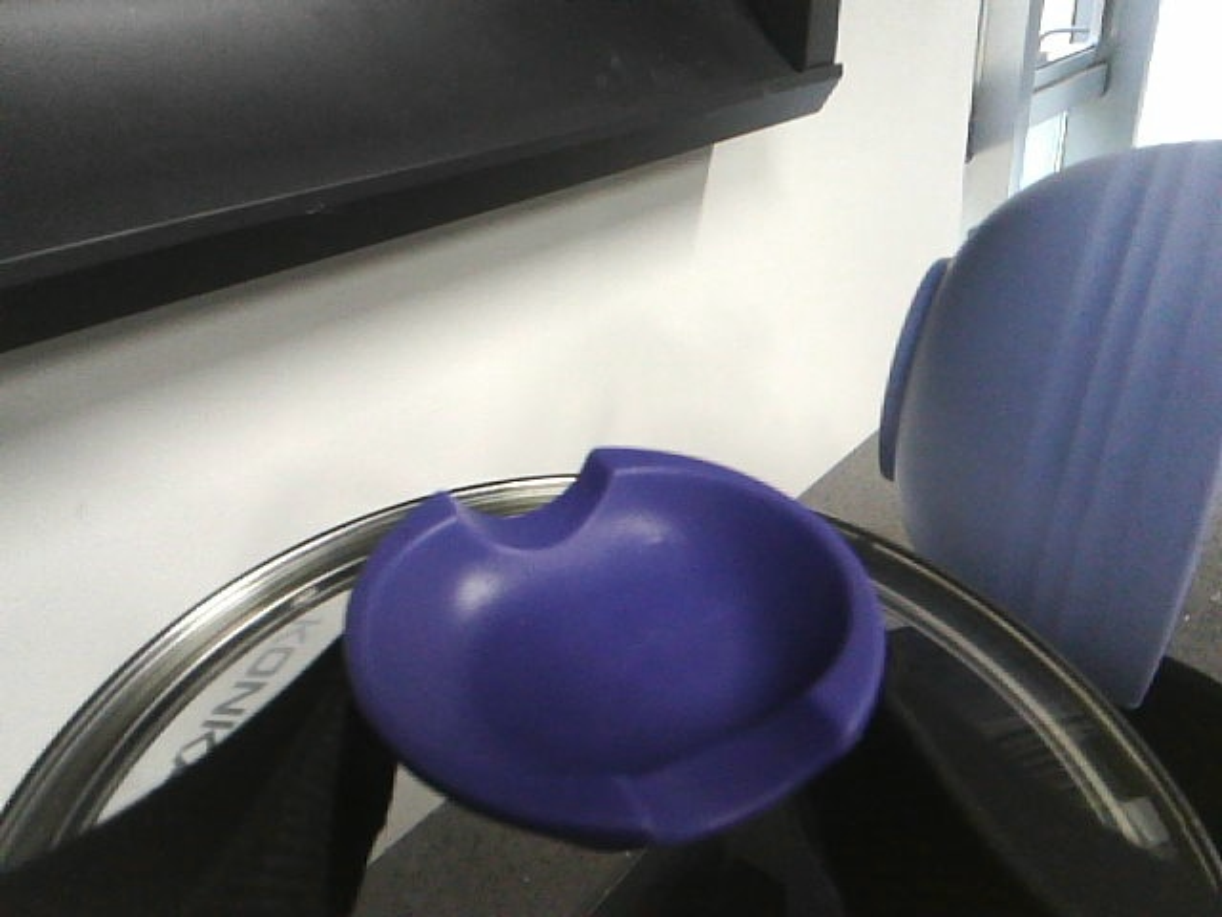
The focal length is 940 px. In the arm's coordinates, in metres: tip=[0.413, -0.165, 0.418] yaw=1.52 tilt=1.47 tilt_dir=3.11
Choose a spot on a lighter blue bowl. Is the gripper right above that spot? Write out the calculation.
Lighter blue bowl: pixel (1070, 419)
Spot straight below the gripper: (608, 688)
Gap right in the picture: about 0.101 m
Gap up in the picture: about 0.099 m
Picture right, in the arm's axes = (cos(yaw), sin(yaw)) = (cos(1.52), sin(1.52)) = (0.051, 0.999)
Picture up, in the arm's axes = (-sin(yaw), cos(yaw)) = (-0.999, 0.051)
Move = gap right * picture right + gap up * picture up = 0.101 * (0.051, 0.999) + 0.099 * (-0.999, 0.051) = (-0.094, 0.106) m
Goal = tip + move = (0.413, -0.165) + (-0.094, 0.106) = (0.319, -0.059) m
Length of the move = sqrt((-0.094)^2 + 0.106^2) = 0.142 m
Lined up (within 0.02 m)? 0.142 >= 0.02, so no
